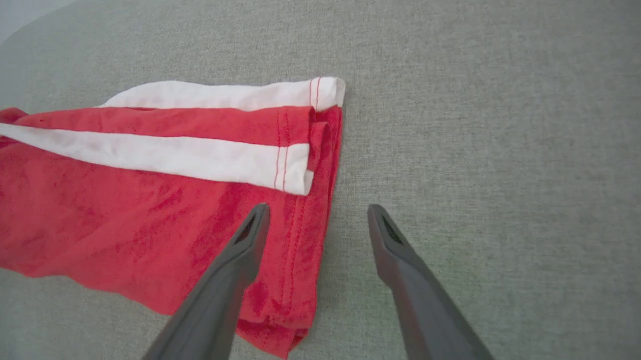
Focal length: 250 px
1. What's the additional depth of point (301, 22) compared with point (242, 168)?
5.0 centimeters.
2. Taking 9.5 centimeters as the threshold, is point (498, 171) beyond it from the camera? Reply YES or NO.
YES.
3. Any garment in view? Reply YES or NO.
YES.
